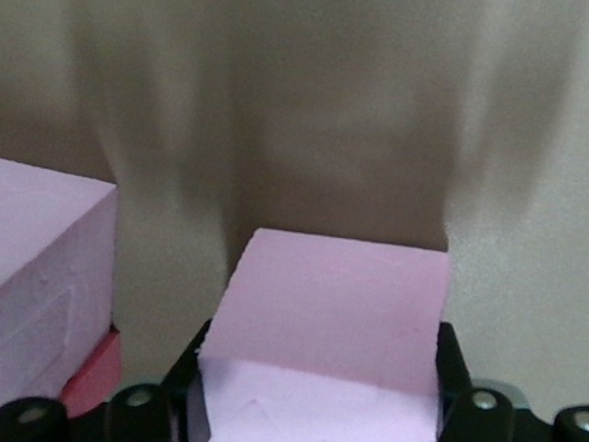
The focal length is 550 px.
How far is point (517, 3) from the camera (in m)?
0.149
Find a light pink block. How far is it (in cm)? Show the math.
Pixel: (319, 352)
Endpoints: (201, 358), (435, 376)
Apparent size = √((435 − 201)² + (376 − 358)²) = 235 px
Physical size ≈ 5.4 cm
Distance = focal length × physical size ÷ apparent size = 550 × 5.4 ÷ 235 = 12.6 cm
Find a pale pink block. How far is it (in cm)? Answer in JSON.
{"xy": [10, 241], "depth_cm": 14.1}
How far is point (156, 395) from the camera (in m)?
0.106
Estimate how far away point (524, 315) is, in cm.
18.3
